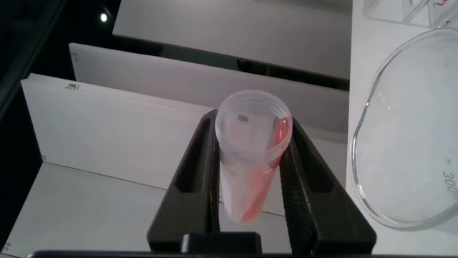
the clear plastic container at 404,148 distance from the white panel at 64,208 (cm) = 128.1
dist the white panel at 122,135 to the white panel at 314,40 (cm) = 123.4
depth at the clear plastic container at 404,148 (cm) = 22.9
